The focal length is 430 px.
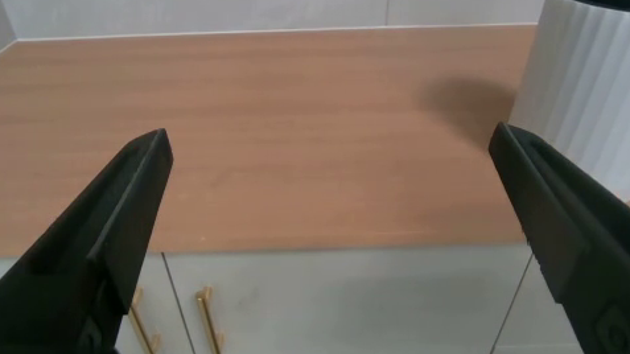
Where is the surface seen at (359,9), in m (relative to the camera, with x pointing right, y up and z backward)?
(0.091, 0.343, -0.874)

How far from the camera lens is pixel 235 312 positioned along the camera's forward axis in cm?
49.6

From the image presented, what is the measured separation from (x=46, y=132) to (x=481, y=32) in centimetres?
80.9

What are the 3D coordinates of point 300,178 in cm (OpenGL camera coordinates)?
(-1.7, -0.2, -48.5)

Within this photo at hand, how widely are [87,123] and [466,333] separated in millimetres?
580

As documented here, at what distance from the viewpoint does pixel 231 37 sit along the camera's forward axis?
2.798 ft

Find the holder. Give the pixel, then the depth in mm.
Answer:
(621, 75), 381 mm

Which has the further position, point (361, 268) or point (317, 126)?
point (317, 126)

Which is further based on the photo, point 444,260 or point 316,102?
point 316,102

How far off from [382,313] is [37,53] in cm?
77.4

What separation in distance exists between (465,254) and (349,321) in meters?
0.165

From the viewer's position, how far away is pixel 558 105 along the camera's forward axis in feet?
1.399

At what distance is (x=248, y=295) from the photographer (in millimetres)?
476

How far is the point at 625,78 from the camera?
0.381m

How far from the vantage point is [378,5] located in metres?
0.873

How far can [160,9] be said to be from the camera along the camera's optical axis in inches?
32.81

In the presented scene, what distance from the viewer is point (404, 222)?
1.422 ft
